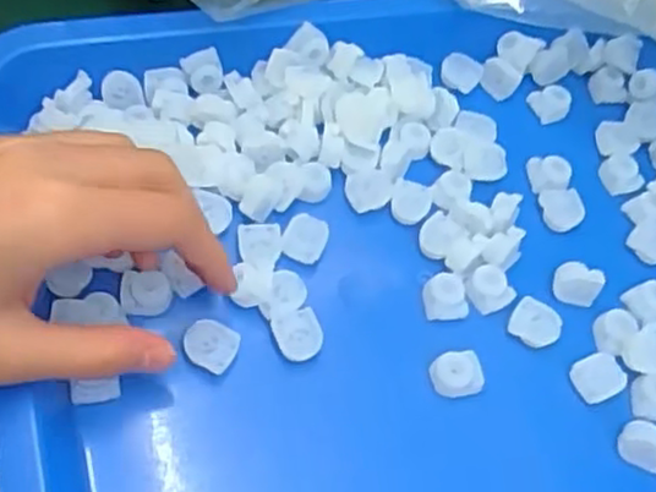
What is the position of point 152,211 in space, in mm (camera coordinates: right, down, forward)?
(-54, -11, 252)

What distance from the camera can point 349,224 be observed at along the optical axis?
34.0cm

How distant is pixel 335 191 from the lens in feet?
1.138

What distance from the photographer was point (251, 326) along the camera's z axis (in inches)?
12.04

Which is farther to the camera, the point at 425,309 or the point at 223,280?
the point at 425,309

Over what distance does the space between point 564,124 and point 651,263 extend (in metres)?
0.080

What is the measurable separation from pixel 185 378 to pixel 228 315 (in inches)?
1.18

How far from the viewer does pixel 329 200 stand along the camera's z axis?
13.56 inches

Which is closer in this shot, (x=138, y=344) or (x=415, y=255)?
(x=138, y=344)

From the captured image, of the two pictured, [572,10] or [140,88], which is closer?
[140,88]

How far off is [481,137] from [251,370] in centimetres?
15.2

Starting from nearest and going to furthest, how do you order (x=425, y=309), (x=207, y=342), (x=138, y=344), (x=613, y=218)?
1. (x=138, y=344)
2. (x=207, y=342)
3. (x=425, y=309)
4. (x=613, y=218)

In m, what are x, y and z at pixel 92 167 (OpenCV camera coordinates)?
(-0.070, -0.024, 0.244)

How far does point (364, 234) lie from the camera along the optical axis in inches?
13.39

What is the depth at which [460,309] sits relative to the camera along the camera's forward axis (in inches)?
12.82

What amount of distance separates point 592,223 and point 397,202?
0.089 meters

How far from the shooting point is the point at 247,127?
344 mm

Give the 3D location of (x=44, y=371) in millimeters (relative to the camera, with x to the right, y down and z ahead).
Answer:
(-86, 38, 246)

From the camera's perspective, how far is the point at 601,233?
0.364 metres

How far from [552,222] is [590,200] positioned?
0.085 feet

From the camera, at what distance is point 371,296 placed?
0.327 m

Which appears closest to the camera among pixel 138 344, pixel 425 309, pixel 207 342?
pixel 138 344

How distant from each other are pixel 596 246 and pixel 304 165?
0.425ft
